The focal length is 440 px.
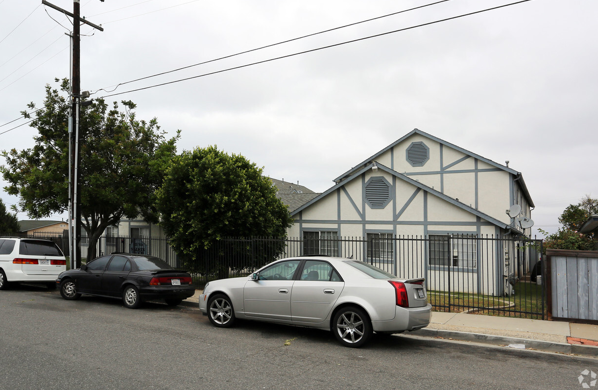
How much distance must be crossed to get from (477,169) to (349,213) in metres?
6.97

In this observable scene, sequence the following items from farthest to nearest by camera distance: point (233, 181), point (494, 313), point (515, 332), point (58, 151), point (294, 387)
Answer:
point (58, 151) → point (233, 181) → point (494, 313) → point (515, 332) → point (294, 387)

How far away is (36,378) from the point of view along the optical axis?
17.4 feet

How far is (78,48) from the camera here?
1541cm

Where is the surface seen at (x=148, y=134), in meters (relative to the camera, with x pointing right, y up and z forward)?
(-6.81, 2.73, 19.90)

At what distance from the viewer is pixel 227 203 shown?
46.4ft

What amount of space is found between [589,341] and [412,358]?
3.40 metres

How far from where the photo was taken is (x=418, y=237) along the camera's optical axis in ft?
54.9

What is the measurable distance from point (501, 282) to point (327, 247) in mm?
6632

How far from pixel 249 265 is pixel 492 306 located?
7558 millimetres

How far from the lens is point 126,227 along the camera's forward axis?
2530cm

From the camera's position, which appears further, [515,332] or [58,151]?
[58,151]

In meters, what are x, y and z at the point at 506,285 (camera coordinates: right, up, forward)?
(7.34, -3.19, 15.55)

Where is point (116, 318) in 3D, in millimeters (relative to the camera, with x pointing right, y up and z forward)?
(-3884, -2632, 9360)

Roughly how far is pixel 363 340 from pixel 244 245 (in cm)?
797

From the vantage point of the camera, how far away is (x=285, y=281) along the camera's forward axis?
315 inches

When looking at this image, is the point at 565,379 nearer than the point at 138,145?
Yes

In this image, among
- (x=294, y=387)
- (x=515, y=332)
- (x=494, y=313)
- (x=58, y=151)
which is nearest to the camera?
(x=294, y=387)

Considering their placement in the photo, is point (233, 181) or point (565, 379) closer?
point (565, 379)

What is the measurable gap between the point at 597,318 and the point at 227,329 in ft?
24.4

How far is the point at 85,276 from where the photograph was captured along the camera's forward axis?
11.7 m

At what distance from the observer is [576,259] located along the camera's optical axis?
362 inches

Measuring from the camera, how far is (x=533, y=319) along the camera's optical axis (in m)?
9.57
